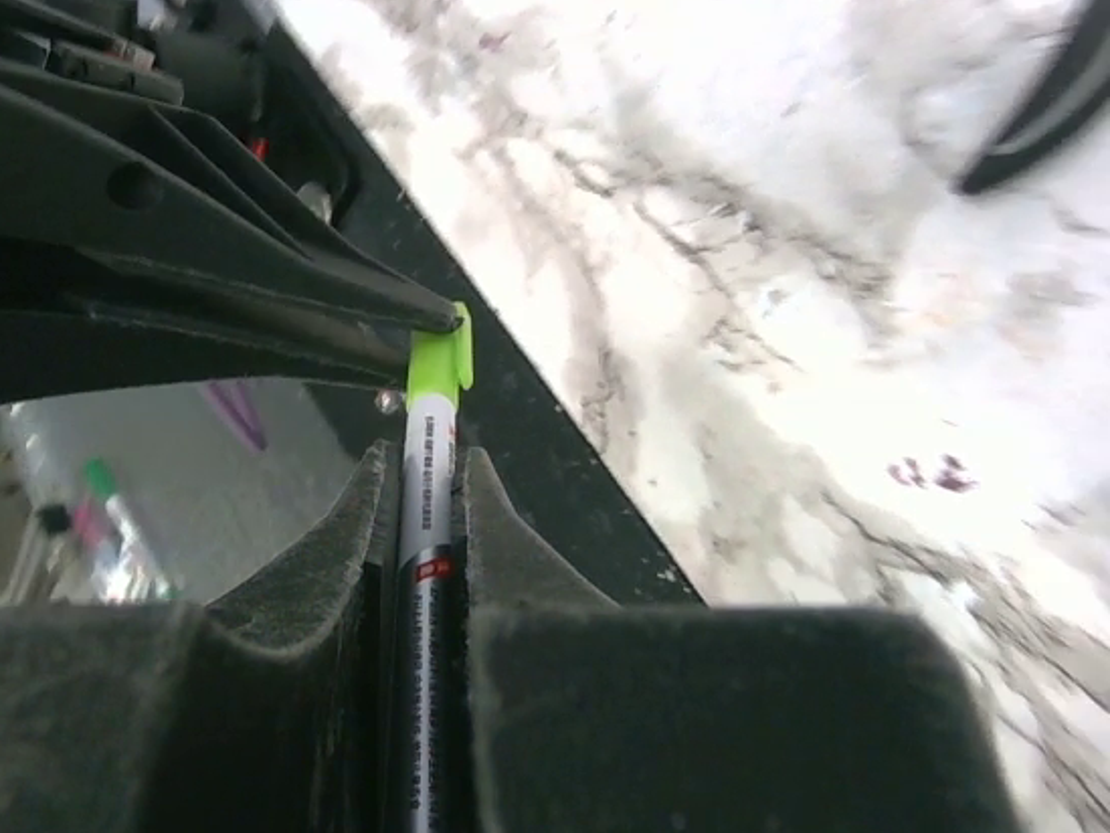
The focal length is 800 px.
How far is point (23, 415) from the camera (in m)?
0.753
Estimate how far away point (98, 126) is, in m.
0.147
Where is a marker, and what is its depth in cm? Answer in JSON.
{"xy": [429, 751], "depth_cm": 9.1}
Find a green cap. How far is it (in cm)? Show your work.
Position in the image: (437, 356)
Opposite edges: (411, 354), (472, 354)
Size in pixels = 472 - 411 = 61 px
Real size: about 1.4 cm
Distance from the camera = focal length * real size / size in pixels = 800 * 1.4 / 61 = 18.4 cm
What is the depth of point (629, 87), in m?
0.270
